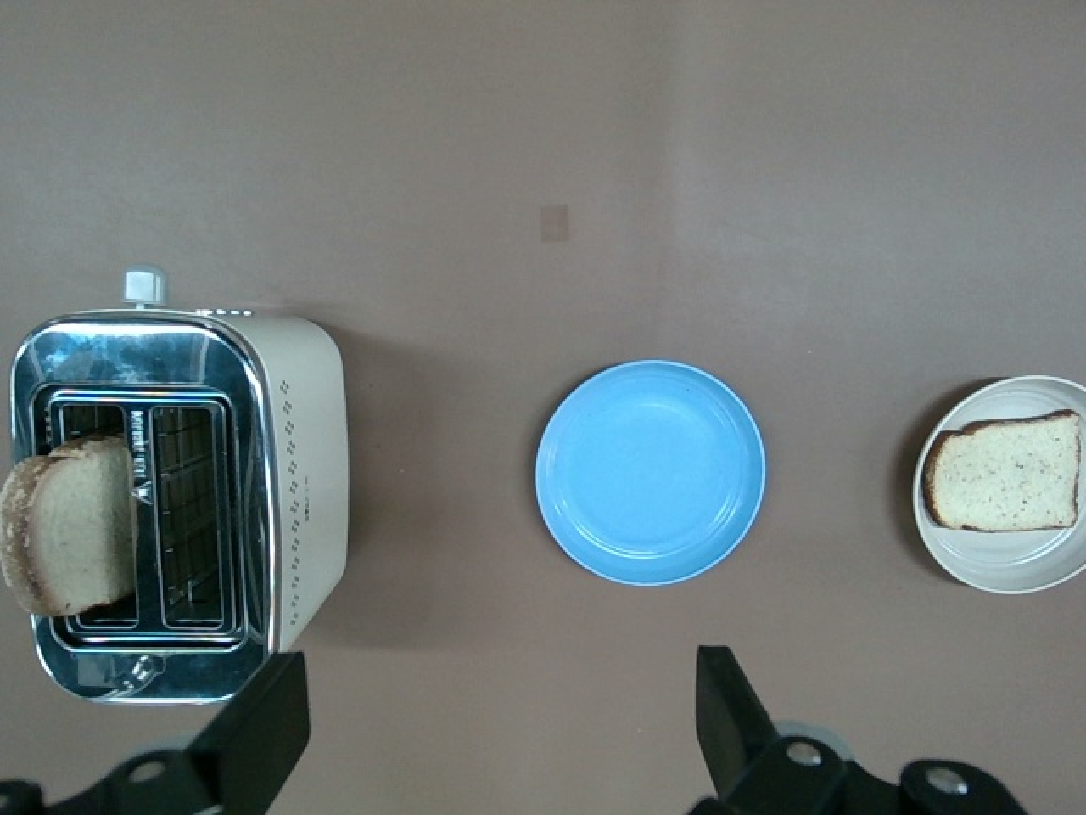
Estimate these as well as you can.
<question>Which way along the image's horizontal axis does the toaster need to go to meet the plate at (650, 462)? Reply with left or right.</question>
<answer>right</answer>
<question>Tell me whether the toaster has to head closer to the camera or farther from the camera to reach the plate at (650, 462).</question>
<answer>farther</answer>
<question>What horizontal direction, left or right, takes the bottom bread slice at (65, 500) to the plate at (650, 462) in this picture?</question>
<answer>right</answer>
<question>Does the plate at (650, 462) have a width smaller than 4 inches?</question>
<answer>no</answer>
